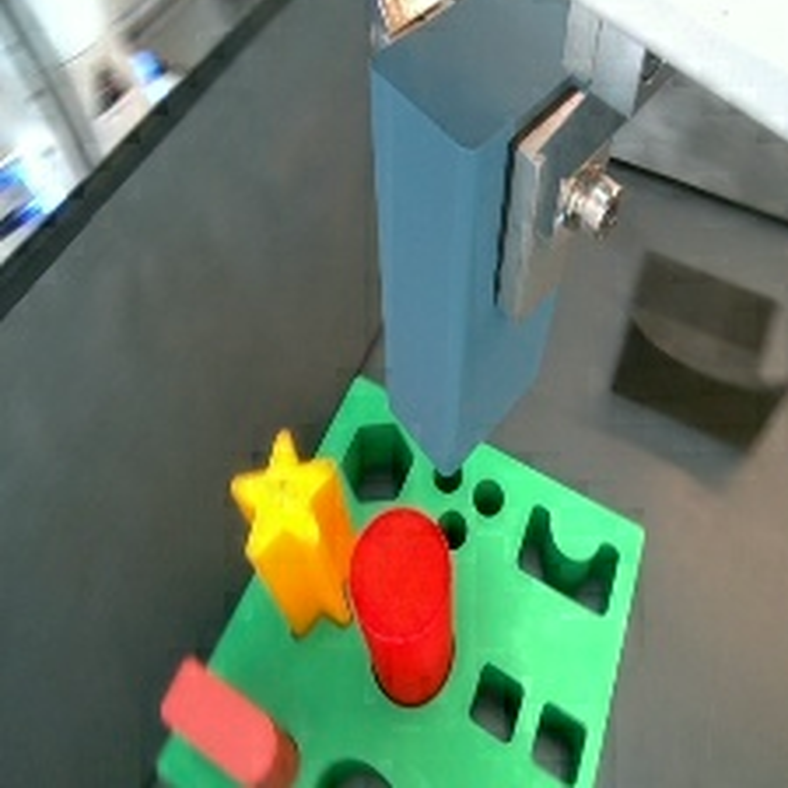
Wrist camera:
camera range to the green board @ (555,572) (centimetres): 39.0
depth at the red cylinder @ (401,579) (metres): 0.261
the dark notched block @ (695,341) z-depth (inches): 19.6
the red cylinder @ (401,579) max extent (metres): 0.097
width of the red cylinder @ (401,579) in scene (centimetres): 4.4
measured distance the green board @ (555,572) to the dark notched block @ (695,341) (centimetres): 22.4
